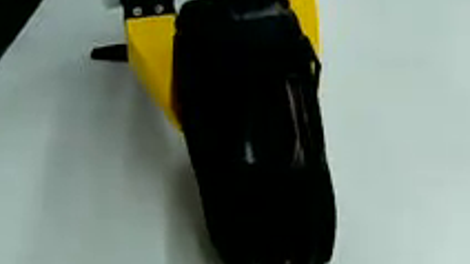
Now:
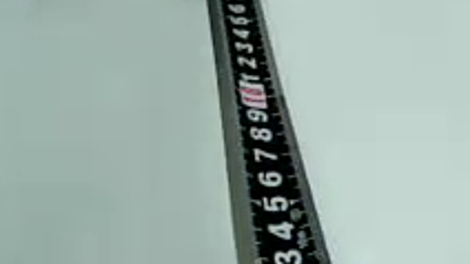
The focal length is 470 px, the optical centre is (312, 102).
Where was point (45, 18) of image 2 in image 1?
out of view
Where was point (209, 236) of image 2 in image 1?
out of view
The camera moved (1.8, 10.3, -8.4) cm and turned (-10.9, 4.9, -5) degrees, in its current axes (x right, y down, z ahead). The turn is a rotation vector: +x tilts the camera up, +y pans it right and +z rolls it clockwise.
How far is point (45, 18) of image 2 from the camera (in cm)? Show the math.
Match in image 1: out of view, so can't triangulate
Depth ≈ 23.7 cm
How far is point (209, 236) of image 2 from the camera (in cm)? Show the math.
Match in image 1: out of view, so can't triangulate
Depth ≈ 14.8 cm
